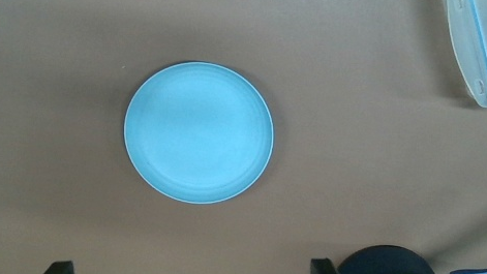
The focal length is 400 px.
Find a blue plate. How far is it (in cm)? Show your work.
Location: (199, 125)
Edges: (124, 132), (273, 132)
Size in the image = 273 - 124 = 149 px
Physical size ≈ 20.2 cm
Depth = focal length * physical size / size in the image = 400 * 20.2 / 149 = 54.2 cm
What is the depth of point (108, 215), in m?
0.602
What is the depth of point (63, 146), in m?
0.572
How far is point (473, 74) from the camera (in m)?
0.452
